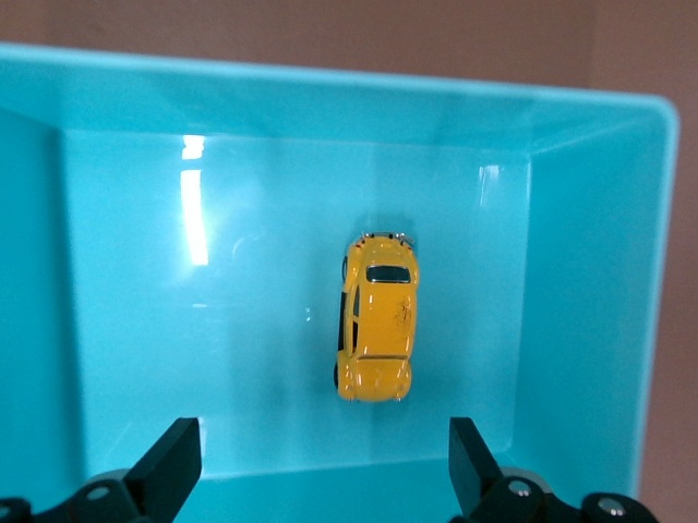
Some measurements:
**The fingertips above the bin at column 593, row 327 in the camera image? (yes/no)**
No.

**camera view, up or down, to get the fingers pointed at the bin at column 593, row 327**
Up.

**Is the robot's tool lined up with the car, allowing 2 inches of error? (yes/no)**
Yes.

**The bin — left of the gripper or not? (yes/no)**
No.

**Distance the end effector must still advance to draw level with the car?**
3.1 inches.

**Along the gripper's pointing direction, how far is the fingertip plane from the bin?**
3.0 inches.

